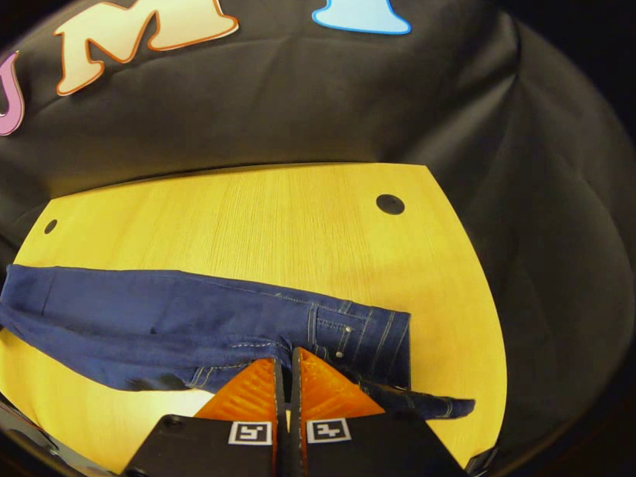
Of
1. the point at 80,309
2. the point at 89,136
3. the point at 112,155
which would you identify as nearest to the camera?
the point at 80,309

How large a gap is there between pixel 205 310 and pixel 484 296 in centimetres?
41.7

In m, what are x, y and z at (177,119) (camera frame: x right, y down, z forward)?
(-0.236, -0.244, 0.347)

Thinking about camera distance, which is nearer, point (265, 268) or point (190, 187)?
point (265, 268)

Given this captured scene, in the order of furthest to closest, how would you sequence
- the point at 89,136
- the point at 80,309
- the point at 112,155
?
the point at 112,155
the point at 89,136
the point at 80,309

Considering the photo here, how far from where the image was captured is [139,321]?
25.8 centimetres

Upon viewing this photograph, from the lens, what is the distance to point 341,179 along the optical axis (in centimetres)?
49.0

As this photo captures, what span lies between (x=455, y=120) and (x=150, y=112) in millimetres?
638

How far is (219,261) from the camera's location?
1.149 ft

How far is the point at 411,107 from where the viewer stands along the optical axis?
0.420 meters

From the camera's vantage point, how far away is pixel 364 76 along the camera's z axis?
0.343 m

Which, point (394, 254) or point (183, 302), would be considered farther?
point (394, 254)

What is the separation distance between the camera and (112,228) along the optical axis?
37.6 centimetres

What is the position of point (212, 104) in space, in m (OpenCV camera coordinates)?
(-0.166, -0.258, 0.339)

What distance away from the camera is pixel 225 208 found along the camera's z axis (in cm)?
42.1

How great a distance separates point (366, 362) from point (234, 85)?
48.4 centimetres

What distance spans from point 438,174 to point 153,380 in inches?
30.10

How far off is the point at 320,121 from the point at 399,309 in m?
0.372

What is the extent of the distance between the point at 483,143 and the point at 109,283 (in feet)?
2.958

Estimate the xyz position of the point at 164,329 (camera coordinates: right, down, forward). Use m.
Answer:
(-0.193, 0.132, 0.257)

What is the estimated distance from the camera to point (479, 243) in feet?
2.487

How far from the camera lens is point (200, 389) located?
0.211 metres

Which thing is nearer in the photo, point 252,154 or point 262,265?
point 262,265
